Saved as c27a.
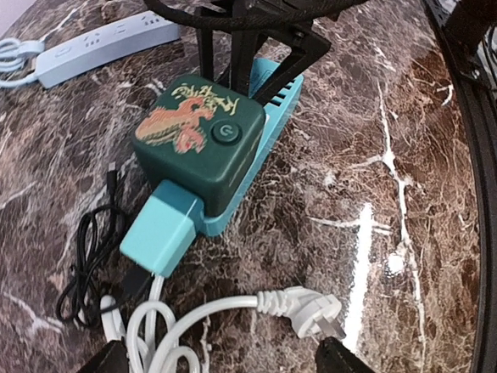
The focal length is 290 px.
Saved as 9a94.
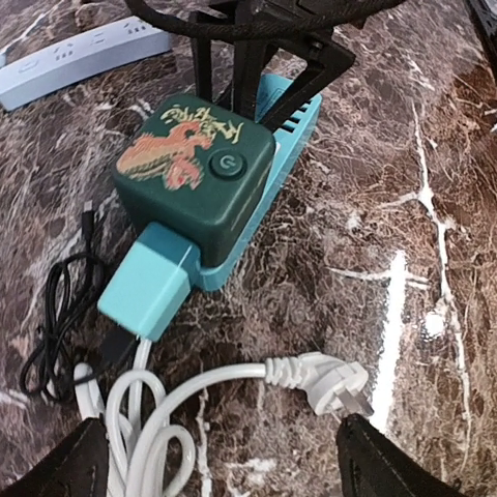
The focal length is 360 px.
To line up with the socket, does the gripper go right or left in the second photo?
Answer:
Left
